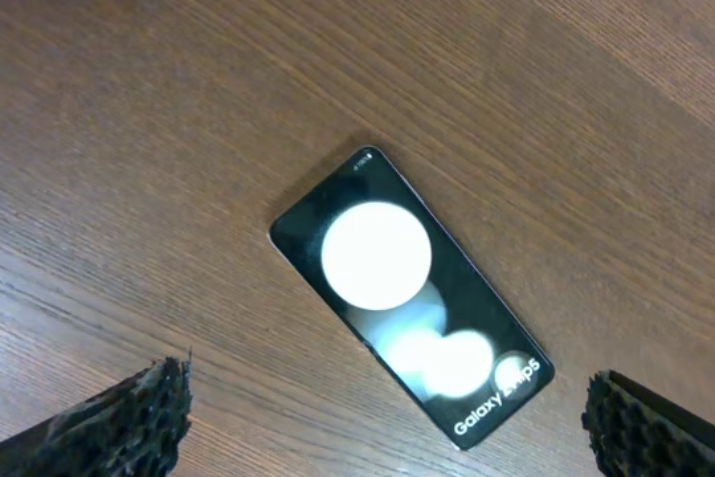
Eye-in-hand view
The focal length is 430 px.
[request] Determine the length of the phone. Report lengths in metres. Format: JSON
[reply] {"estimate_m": 0.164}
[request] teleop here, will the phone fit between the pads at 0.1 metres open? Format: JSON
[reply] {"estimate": true}
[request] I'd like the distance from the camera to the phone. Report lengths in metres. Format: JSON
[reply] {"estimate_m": 0.224}
